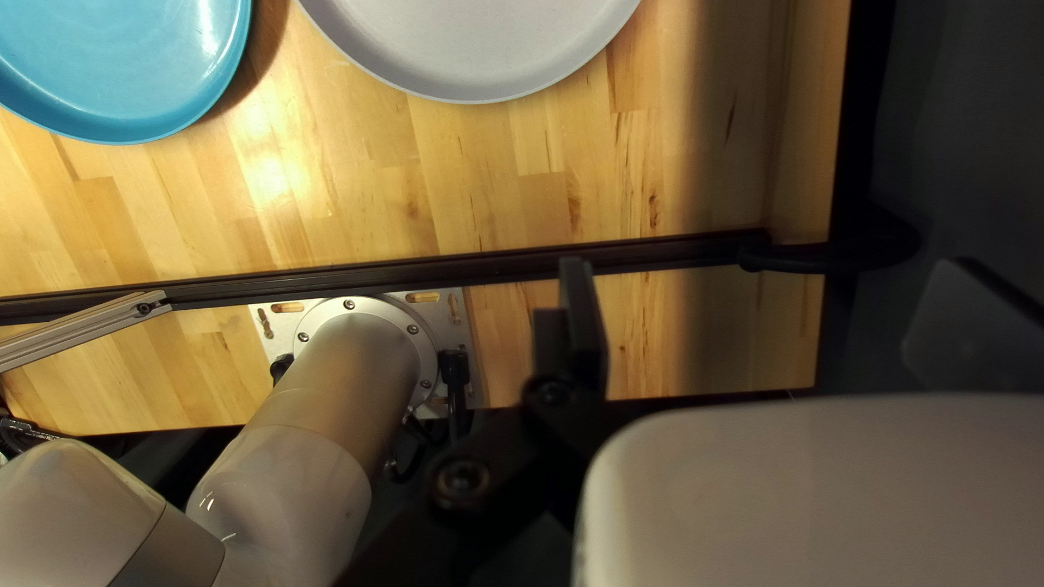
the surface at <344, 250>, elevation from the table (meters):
0.000
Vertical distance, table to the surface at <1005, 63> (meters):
0.016
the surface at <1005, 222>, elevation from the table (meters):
0.057
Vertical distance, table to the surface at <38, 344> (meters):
0.098
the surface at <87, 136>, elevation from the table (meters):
0.019
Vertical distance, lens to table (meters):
0.420
